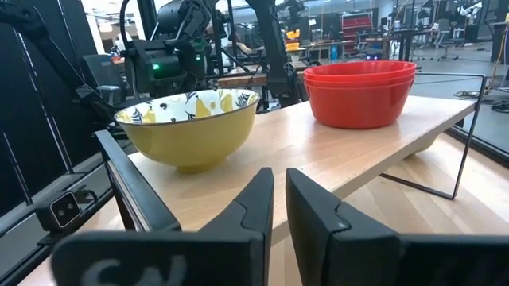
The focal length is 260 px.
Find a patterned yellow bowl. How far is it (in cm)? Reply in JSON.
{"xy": [186, 128], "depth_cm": 16.8}
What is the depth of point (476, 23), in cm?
341.6
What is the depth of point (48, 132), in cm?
215.0
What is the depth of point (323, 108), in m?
0.287
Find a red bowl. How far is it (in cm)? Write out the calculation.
Position in the image: (367, 107)
Edges: (311, 106), (404, 104)
Size in the image = sqrt((404 - 311)^2 + (106 - 104)^2) = 93 px
Physical size ≈ 9.6 cm
Depth = focal length * physical size / size in the image = 260 * 9.6 / 93 = 26.8 cm
